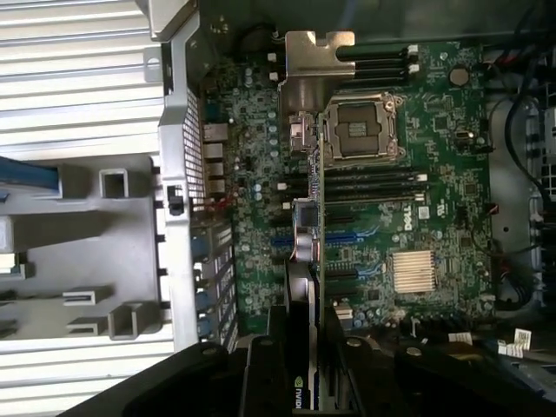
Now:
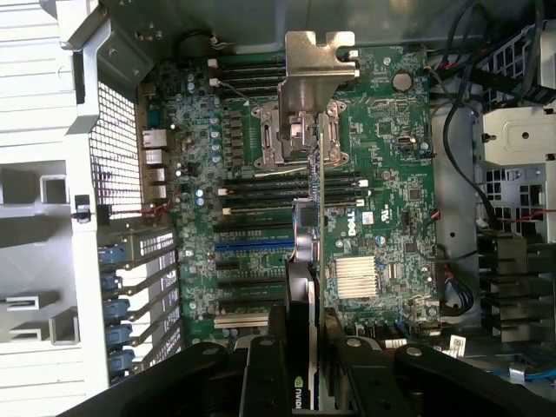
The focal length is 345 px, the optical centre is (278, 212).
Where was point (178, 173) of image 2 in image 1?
[236, 167]
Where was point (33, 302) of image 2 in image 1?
[89, 297]
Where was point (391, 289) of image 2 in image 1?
[446, 284]
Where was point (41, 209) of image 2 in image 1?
[94, 204]
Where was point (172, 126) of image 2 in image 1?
[231, 120]
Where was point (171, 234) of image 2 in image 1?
[230, 229]
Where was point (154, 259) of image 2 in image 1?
[223, 252]
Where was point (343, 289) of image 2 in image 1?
[400, 284]
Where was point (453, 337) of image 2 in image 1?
[517, 330]
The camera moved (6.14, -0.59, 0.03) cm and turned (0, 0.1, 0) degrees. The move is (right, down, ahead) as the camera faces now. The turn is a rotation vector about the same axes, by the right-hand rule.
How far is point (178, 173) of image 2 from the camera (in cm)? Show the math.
Same point in image 1: (236, 167)
Lens distortion: small
Without the rotation = (236, 167) rotated by (0, -0.1, 0) degrees = (235, 167)
Parallax in x = 235 - 178 = 57 px
Pixels from centre = 235 - 278 = -43 px
Depth = (focal length * move right - pixels from centre * move ahead) / parallax = (345 * 6.14 - (-43) * 0.03) / 57 = (2118.3 - (-1.29)) / 57 = 2119.59 / 57 = 37.2 cm
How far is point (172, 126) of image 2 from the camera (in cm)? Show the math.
Same point in image 1: (231, 120)
Lens distortion: small
Without the rotation = (231, 120) rotated by (0, -0.1, 0) degrees = (230, 120)
Parallax in x = 230 - 172 = 58 px
Pixels from centre = 230 - 278 = -48 px
Depth = (focal length * move right - pixels from centre * move ahead) / parallax = (345 * 6.14 - (-48) * 0.03) / 58 = (2118.3 - (-1.44)) / 58 = 2119.74 / 58 = 36.5 cm
